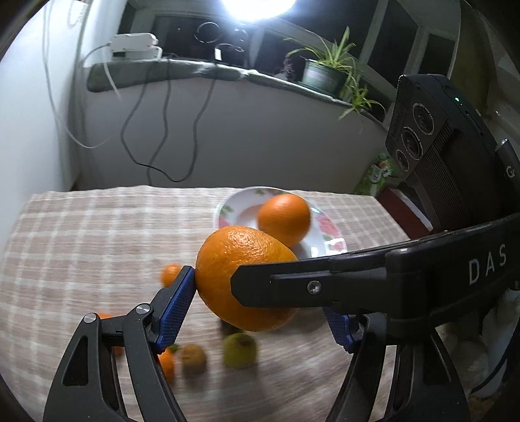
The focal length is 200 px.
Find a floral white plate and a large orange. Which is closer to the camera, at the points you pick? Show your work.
Floral white plate: pixel (324, 239), depth ≈ 27.8 cm
Large orange: pixel (284, 217), depth ≈ 22.5 cm
Comparison: 22.5 < 27.8
Closer: large orange
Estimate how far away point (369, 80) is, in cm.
123.3
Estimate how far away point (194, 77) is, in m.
0.391
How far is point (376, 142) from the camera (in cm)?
75.5
